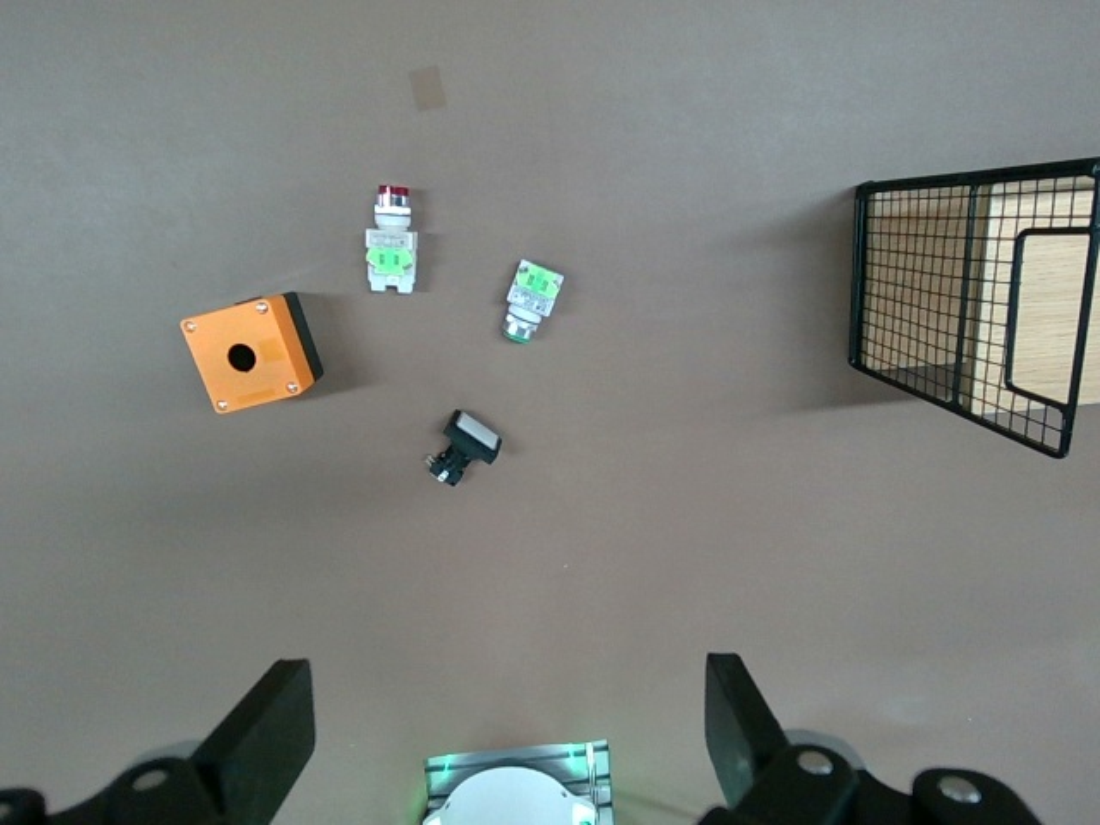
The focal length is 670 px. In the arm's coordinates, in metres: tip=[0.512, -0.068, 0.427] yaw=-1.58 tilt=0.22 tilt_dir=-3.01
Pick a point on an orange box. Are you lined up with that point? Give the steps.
Orange box: at (253, 351)
Going straight down, the gripper lands at: (526, 342)
Error right in the image ≈ -0.210 m
Error up in the image ≈ 0.010 m
Image right, in the arm's axes = (cos(yaw), sin(yaw)) = (cos(-1.58), sin(-1.58)) = (-0.009, -1.000)
Image up, in the arm's axes = (-sin(yaw), cos(yaw)) = (1.000, -0.009)
Move = error right × image right + error up × image up = -0.210 × (-0.009, -1.000) + 0.010 × (1.000, -0.009) = (0.012, 0.210) m
Target = tip + move = (0.512, -0.068) + (0.012, 0.210) = (0.524, 0.142) m
Length of the move = √(0.012² + 0.210²) = 0.210 m
Lined up (within 0.02 m)? 0.210 ≥ 0.02, so no
